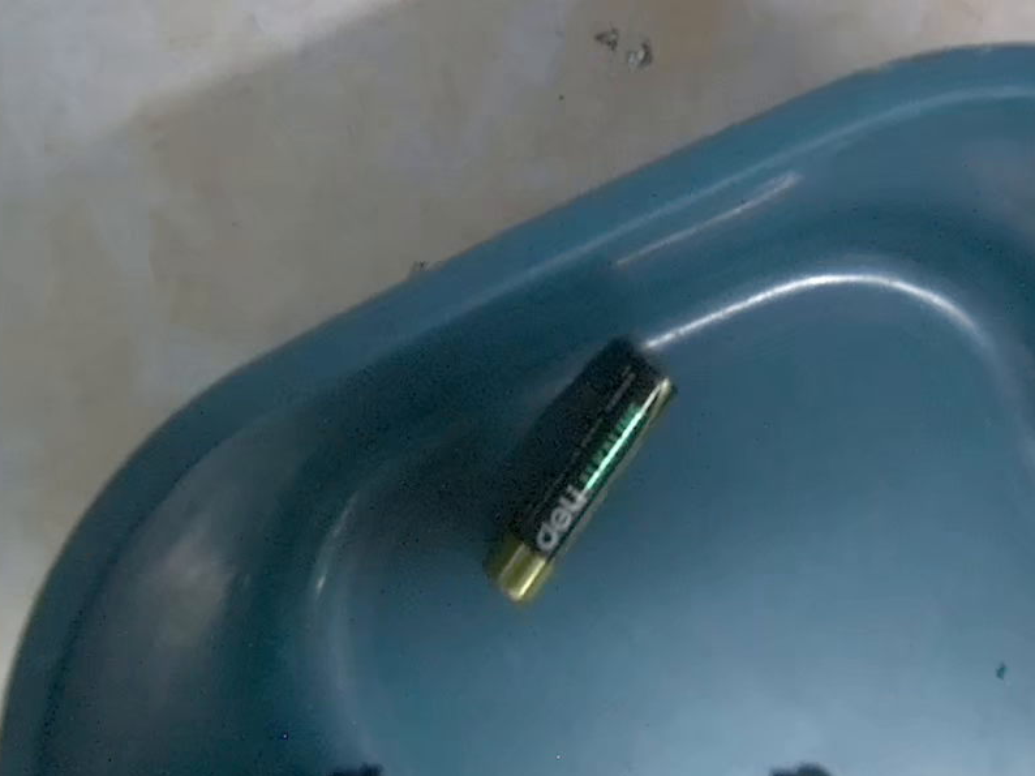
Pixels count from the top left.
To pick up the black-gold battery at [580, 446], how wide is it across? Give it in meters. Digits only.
0.017

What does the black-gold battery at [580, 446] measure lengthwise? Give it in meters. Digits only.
0.043

